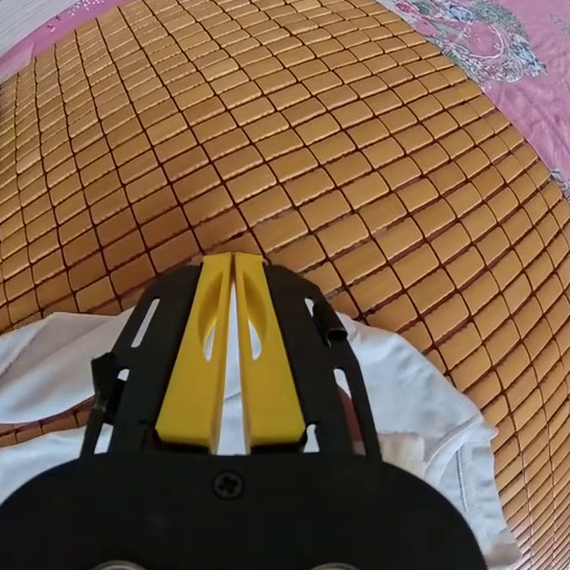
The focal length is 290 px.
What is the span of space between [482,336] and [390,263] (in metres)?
0.103

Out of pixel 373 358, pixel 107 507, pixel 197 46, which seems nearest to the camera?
pixel 107 507

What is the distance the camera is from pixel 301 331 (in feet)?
0.278

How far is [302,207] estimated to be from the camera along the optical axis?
231 millimetres

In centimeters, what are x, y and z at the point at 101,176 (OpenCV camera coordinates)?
(-17.3, -10.3, 23.0)

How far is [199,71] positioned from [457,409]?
0.386 m

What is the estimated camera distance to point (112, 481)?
0.042 metres

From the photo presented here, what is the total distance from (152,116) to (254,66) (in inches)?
4.71

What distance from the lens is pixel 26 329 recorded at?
19.2 centimetres

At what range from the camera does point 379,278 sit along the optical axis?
224 millimetres

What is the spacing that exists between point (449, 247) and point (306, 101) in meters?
0.185

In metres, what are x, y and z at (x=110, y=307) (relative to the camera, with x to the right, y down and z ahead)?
(-0.141, 0.021, 0.210)

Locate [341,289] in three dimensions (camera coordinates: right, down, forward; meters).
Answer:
(0.043, 0.004, 0.222)

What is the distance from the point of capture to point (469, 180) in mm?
244

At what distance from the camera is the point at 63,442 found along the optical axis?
17.7 centimetres

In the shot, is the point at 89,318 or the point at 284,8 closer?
the point at 89,318

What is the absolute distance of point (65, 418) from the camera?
0.187m

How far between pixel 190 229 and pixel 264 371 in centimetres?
17.9

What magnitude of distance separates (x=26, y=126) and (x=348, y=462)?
1.457 feet

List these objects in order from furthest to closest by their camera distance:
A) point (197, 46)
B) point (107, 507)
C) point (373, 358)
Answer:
point (197, 46)
point (373, 358)
point (107, 507)

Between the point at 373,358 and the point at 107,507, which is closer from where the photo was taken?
the point at 107,507

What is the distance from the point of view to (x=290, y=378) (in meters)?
0.073
